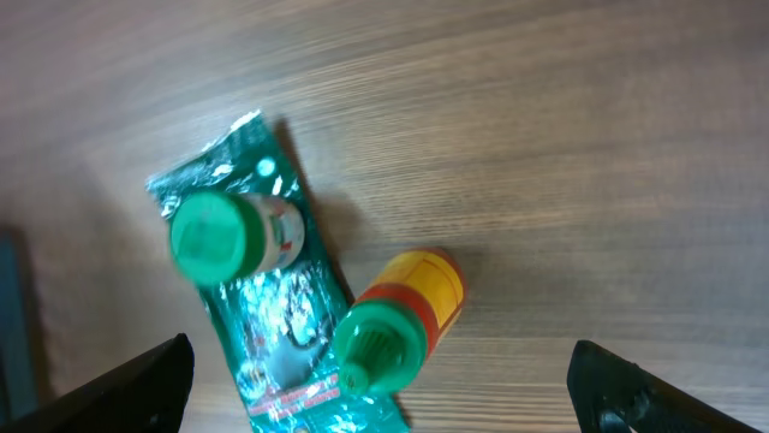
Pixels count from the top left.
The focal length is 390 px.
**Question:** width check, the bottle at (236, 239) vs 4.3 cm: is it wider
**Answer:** yes

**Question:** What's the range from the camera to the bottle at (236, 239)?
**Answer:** 25.7 cm

